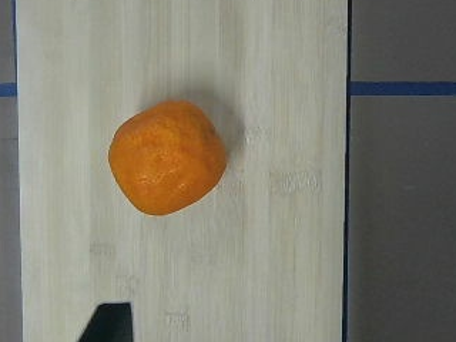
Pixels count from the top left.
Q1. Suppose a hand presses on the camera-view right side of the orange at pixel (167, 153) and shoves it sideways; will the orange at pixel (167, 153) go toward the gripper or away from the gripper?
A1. Away from the gripper

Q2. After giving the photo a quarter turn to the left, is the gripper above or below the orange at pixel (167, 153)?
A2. Above

